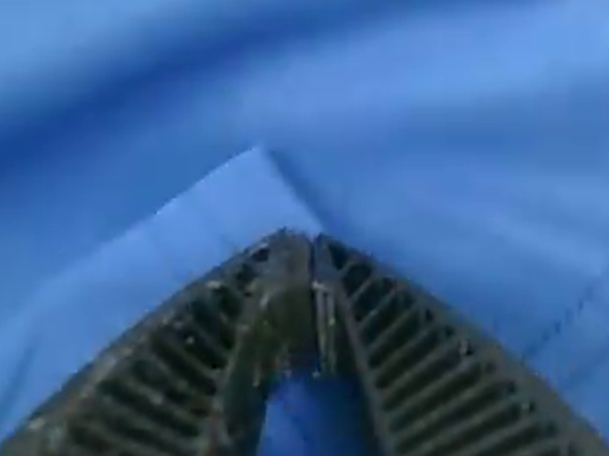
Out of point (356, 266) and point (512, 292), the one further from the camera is point (512, 292).
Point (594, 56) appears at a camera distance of 0.151 meters.
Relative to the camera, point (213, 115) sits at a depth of 0.154 meters.
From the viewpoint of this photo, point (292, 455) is 0.151 meters away.
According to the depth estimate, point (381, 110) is 0.153 meters from the camera.
